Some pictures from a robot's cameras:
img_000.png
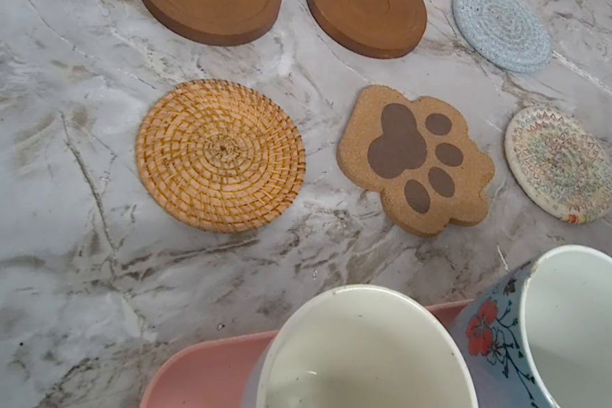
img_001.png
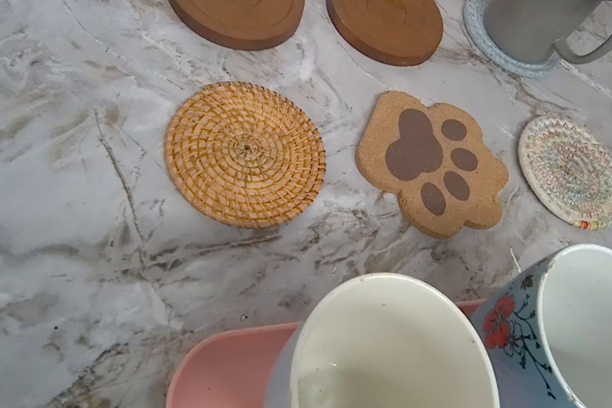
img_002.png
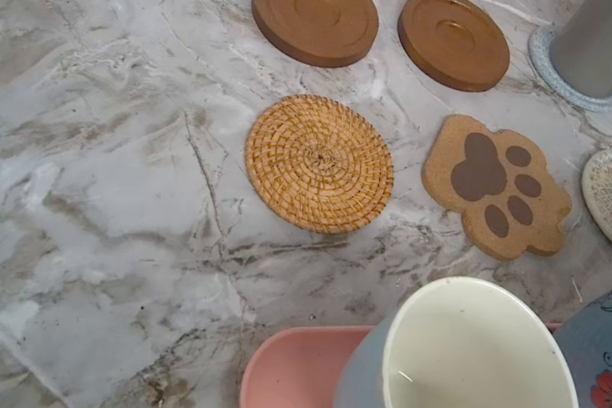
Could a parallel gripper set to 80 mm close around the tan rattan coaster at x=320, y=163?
No
